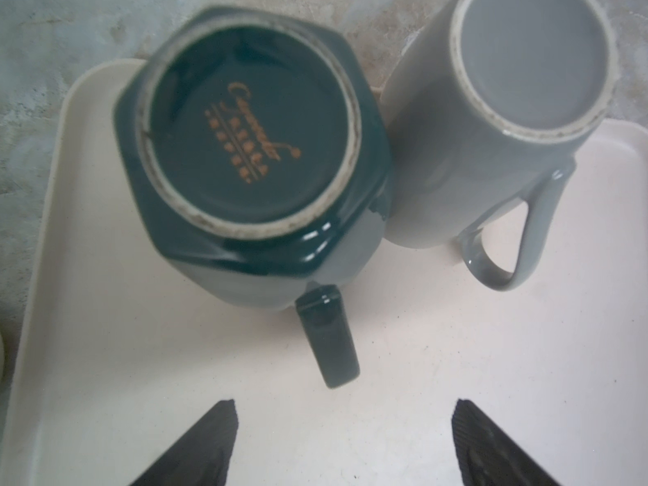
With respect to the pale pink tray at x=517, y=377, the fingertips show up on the left side of the frame.
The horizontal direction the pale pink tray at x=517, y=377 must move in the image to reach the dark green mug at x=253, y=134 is left.
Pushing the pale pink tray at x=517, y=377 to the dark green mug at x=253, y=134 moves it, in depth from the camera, closer
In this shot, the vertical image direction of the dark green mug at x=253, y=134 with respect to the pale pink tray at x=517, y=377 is up.
